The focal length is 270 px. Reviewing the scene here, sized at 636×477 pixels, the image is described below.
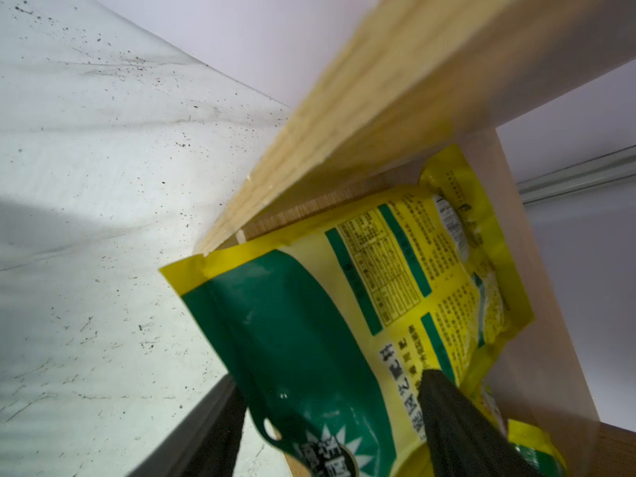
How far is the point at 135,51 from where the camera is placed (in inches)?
10.79

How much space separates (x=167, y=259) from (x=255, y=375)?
19.9 centimetres

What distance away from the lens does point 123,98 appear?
26.3cm

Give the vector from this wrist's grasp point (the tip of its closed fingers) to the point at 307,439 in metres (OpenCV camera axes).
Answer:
(-0.009, 0.021, 0.006)

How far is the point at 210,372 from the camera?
0.853 feet

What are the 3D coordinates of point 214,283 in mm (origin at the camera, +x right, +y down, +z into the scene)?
(-39, 16, 103)

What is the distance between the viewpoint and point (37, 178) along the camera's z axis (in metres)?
0.23

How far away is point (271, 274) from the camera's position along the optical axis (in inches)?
4.20

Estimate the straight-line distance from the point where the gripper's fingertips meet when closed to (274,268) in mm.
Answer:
46

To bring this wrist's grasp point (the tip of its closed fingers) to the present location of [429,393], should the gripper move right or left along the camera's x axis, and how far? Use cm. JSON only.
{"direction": "right", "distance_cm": 3.1}

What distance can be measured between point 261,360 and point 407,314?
68mm

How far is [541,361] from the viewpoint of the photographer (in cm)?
22.5

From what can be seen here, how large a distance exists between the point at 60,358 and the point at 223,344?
0.20 m

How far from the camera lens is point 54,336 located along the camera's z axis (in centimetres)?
21.5

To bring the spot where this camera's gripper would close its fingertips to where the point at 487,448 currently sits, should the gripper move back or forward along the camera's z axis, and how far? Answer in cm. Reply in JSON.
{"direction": "back", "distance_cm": 3.6}

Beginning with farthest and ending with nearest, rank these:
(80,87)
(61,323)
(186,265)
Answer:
(80,87) > (61,323) > (186,265)

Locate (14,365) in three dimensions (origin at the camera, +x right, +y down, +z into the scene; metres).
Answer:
(-0.216, 0.085, 0.203)

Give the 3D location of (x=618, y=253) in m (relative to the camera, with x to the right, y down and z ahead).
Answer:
(0.406, 0.019, 0.339)

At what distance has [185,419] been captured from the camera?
0.241ft

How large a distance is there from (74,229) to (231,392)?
23.4 cm

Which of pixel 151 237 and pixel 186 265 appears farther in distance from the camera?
pixel 151 237

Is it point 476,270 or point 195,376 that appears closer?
point 476,270

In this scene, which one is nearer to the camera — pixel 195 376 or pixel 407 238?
pixel 407 238

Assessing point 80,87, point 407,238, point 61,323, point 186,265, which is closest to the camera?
point 186,265

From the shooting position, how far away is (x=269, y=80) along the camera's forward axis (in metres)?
0.31

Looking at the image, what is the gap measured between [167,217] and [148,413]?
0.522 ft

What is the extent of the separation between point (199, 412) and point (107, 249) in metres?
0.22
